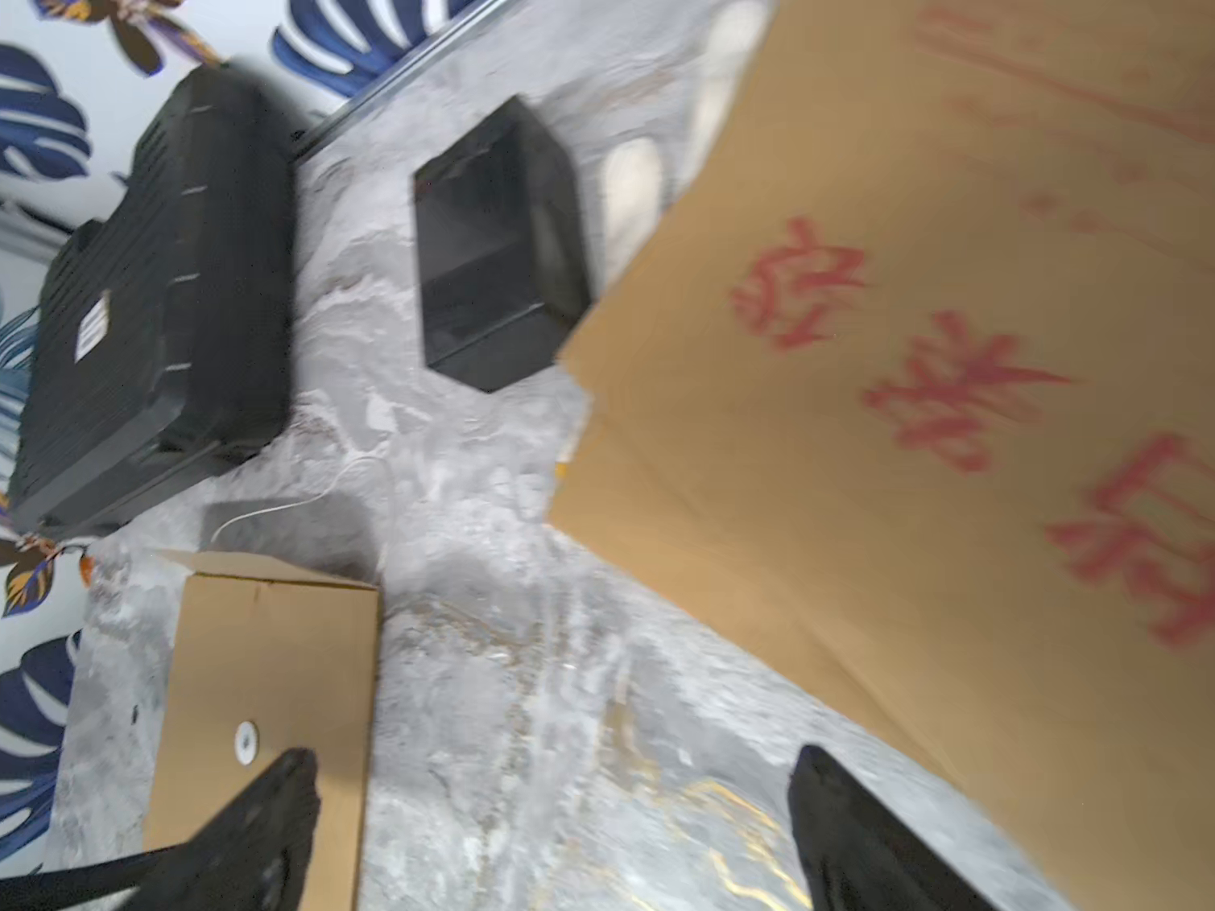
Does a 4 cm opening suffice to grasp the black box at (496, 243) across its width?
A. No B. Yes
A
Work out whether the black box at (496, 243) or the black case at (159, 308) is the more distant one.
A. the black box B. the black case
B
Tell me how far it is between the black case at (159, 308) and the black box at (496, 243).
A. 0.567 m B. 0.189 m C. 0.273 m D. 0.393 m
C
